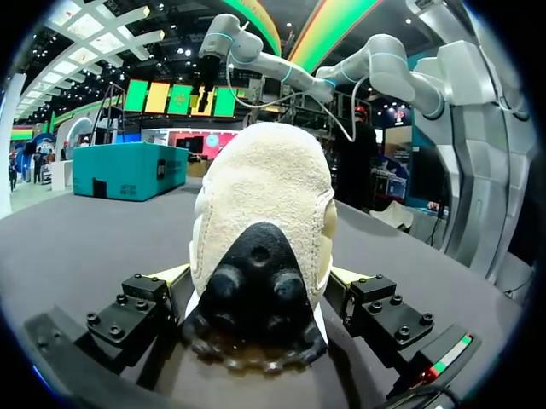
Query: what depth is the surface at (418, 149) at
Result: around 85.9 cm
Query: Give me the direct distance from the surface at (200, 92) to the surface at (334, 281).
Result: around 56.4 cm
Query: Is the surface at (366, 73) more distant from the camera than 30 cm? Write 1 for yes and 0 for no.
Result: 1
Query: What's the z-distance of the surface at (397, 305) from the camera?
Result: around 5.1 cm
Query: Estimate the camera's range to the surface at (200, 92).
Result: around 43.6 cm
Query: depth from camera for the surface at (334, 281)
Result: around 9.0 cm
